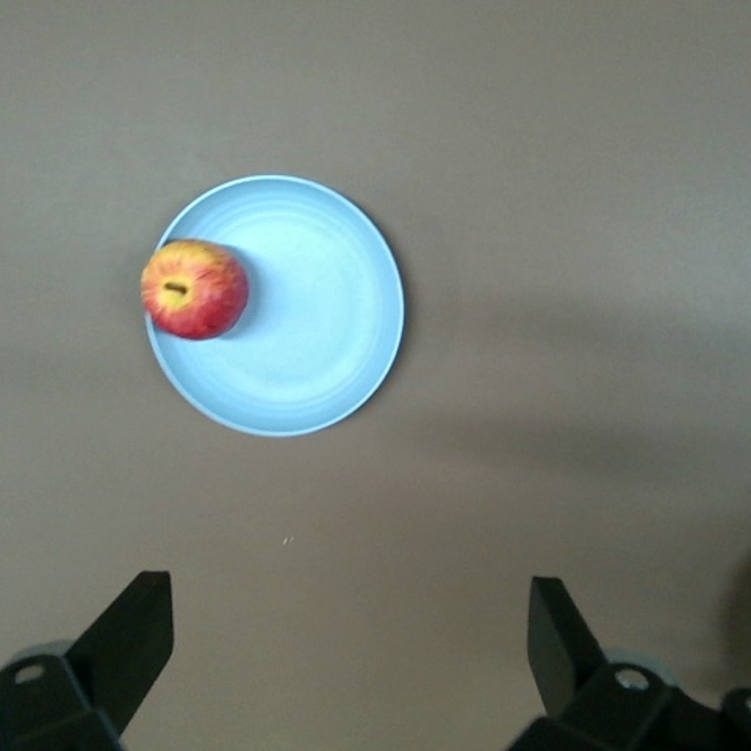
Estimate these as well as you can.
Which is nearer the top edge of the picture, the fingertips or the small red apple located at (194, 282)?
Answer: The small red apple located at (194, 282) is closer to the top edge than the fingertips.
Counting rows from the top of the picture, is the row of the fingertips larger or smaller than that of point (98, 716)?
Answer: The row number is smaller for the fingertips.
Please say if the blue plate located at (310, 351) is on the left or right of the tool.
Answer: The blue plate located at (310, 351)? left.
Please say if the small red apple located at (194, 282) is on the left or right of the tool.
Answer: The small red apple located at (194, 282)? left.
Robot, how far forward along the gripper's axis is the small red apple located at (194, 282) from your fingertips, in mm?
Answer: About 271 millimetres along the axis.
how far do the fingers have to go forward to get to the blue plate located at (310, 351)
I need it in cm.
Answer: 33.1 centimetres or so.
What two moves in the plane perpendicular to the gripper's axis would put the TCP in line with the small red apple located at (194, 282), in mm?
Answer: You'd move 127 millimetres to the left and 109 millimetres up.
